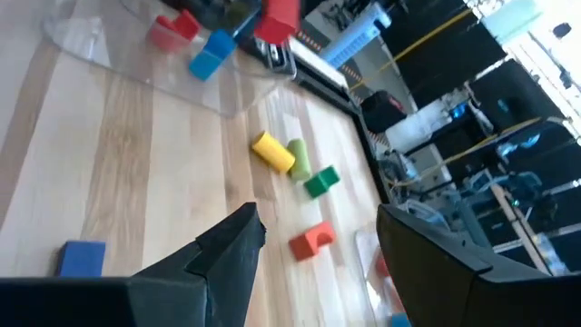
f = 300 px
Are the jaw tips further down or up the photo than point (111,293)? up
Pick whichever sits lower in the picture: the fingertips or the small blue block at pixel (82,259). the small blue block at pixel (82,259)
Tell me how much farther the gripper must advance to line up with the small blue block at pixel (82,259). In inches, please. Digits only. 2.8
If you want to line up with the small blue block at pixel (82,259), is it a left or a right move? left
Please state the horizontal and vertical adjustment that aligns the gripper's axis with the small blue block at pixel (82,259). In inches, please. left by 6.3 / down by 3.1
